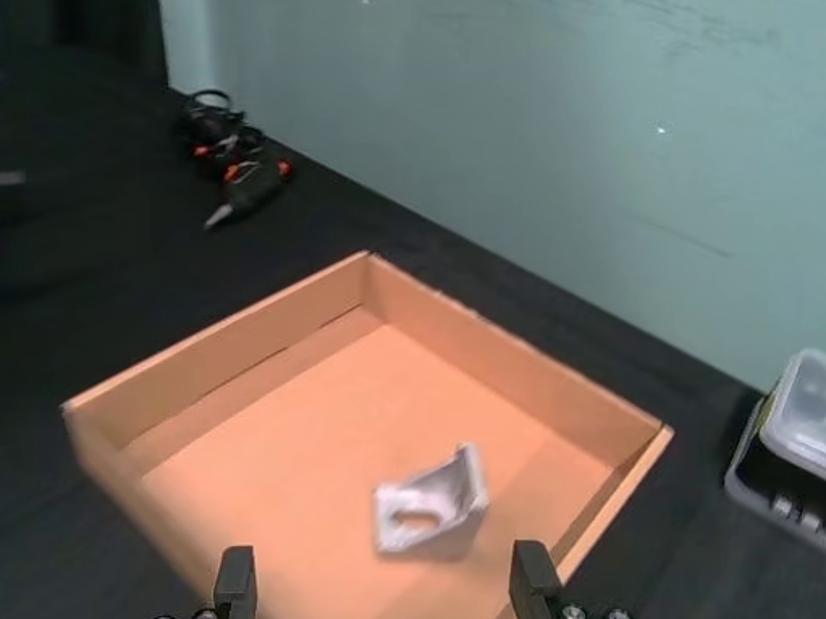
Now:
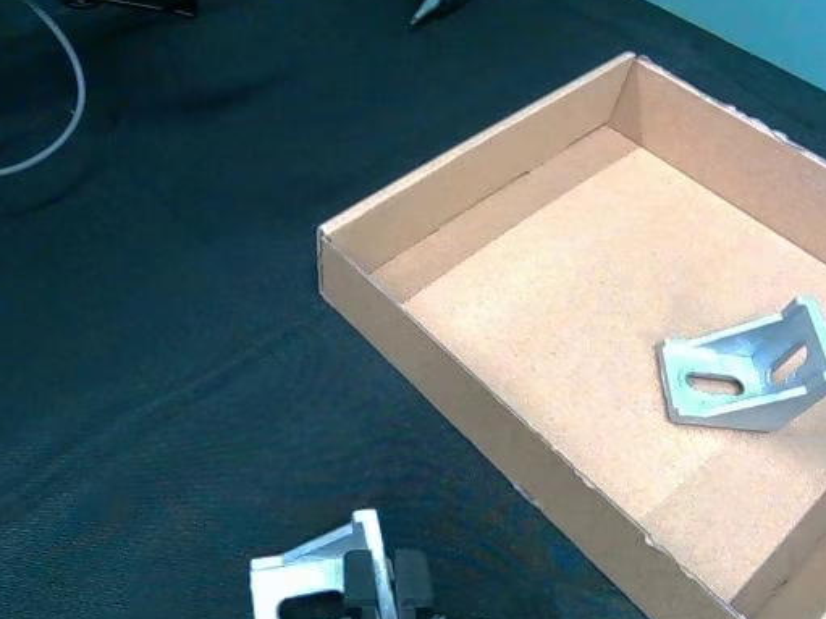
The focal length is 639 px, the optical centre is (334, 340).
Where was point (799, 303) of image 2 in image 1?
[463, 445]
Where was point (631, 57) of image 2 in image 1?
[365, 254]
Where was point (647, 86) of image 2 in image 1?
[379, 277]
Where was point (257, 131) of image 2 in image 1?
[53, 321]
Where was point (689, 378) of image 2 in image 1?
[396, 517]
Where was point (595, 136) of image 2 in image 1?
[349, 316]
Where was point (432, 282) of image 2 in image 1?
[185, 446]
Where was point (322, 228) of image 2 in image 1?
[64, 405]
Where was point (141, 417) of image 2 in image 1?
out of view
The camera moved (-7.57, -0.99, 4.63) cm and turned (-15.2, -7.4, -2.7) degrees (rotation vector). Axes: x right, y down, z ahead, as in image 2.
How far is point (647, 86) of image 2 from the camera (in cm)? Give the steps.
Same point in image 1: (379, 277)
Lens distortion: small
Corrected for the turn = (379, 277) rotated by (15.2, 7.4, 2.7) degrees = (477, 98)
Parallax in x = 477 - 647 = -170 px
Pixels from centre = 477 - 334 = 143 px
Depth = (focal length · move right - pixels from centre · move ahead) / parallax = (639 · (-7.57) - 143 · 4.63) / (-170) = (-4837.23 - 662.09) / (-170) = -5499.32 / (-170) = 32.3 cm
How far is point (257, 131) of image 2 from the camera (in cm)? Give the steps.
Same point in image 1: (53, 321)
Lens distortion: small
Corrected for the turn = (53, 321) rotated by (15.2, 7.4, 2.7) degrees = (142, 139)
Parallax in x = 142 - 257 = -115 px
Pixels from centre = 142 - 334 = -192 px
Depth = (focal length · move right - pixels from centre · move ahead) / parallax = (639 · (-7.57) - (-192) · 4.63) / (-115) = (-4837.23 - (-888.96)) / (-115) = -3948.27 / (-115) = 34.3 cm
